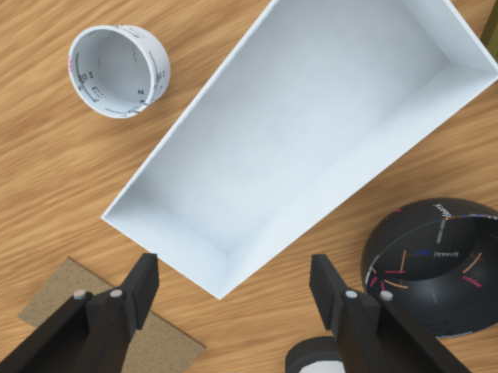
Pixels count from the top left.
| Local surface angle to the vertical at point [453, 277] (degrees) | 39 deg |
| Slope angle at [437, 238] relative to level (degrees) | 0 deg |
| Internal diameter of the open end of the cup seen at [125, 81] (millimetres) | 48 mm |
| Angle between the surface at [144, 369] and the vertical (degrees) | 71 deg |
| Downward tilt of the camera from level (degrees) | 63 deg |
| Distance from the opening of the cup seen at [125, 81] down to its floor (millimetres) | 33 mm |
